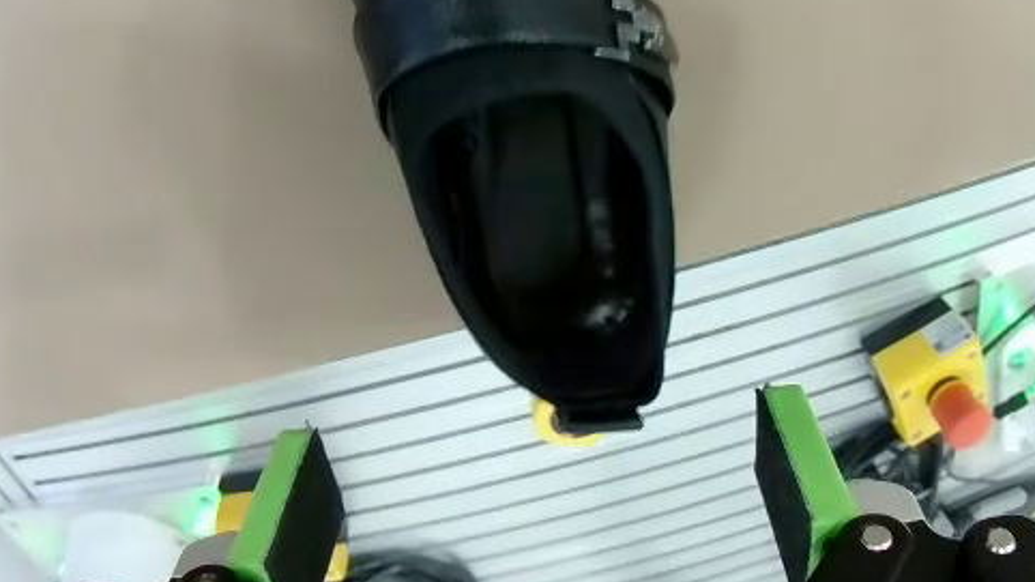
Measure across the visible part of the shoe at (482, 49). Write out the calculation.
True span: about 7.4 cm
Opposite edges: (365, 74), (659, 12)
Span in the image = sqrt((659 - 365)^2 + (74 - 12)^2) = 300 px
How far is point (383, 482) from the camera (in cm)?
55.0
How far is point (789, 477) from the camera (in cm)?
11.4
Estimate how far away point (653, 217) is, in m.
0.198
